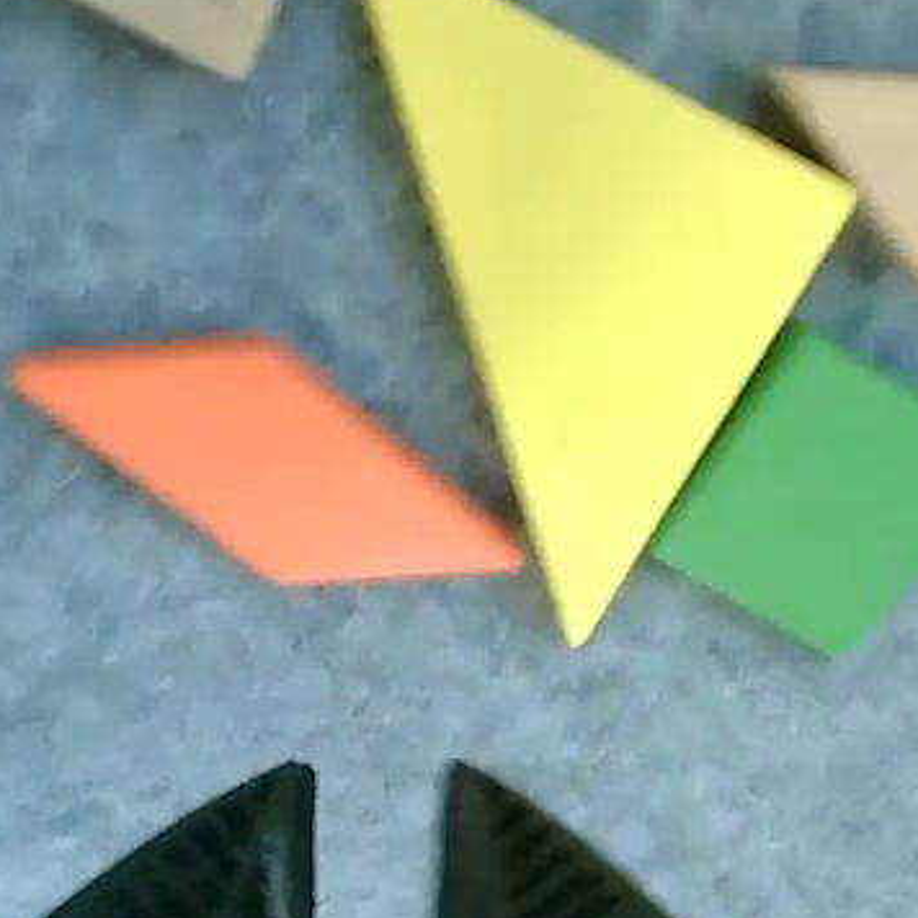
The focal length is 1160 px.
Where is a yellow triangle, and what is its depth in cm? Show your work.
Pixel: (633, 241)
Edge pixels: (462, 306), (847, 187)
Span in pixels = √((847 − 462)² + (306 − 187)²) = 403 px
Real span ≈ 4.8 cm
Depth = focal length × real span / span in pixels = 1160 × 4.8 / 403 = 13.8 cm
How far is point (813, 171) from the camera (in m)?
0.141
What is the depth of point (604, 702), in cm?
18.1
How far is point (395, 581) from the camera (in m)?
0.173
